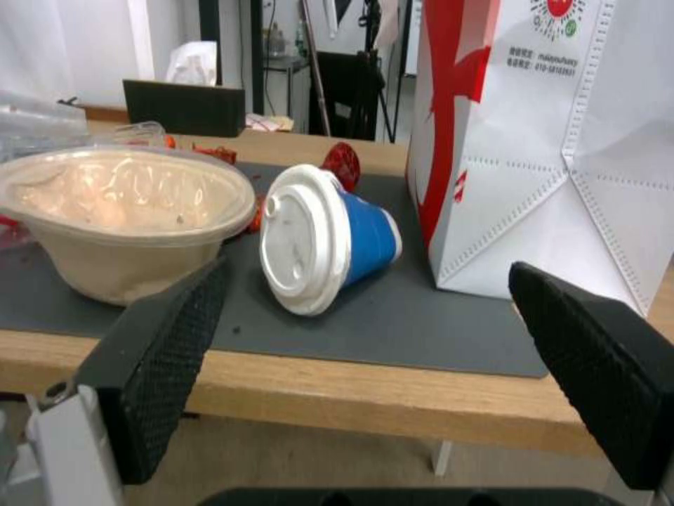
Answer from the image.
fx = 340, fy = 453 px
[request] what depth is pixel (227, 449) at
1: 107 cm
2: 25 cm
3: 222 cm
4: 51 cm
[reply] 1
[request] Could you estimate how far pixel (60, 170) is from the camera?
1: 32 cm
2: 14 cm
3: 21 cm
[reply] 1
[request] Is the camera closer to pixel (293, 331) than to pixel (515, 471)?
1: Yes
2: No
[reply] 1
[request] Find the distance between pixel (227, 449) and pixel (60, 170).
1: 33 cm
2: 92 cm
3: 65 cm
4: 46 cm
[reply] 2
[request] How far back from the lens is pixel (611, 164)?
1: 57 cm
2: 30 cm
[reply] 2
